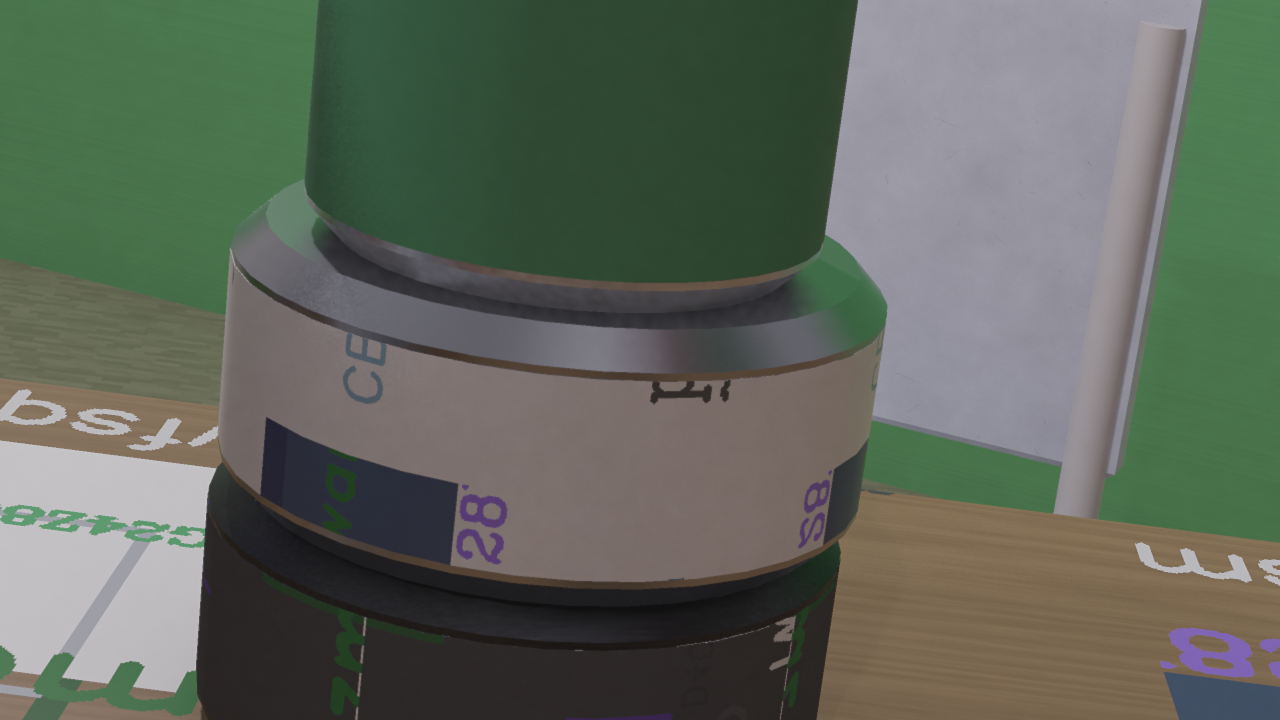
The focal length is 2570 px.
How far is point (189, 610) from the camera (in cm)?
37.7
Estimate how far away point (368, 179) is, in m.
0.301
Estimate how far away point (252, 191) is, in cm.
340.4
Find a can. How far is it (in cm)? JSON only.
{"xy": [543, 423], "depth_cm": 29.4}
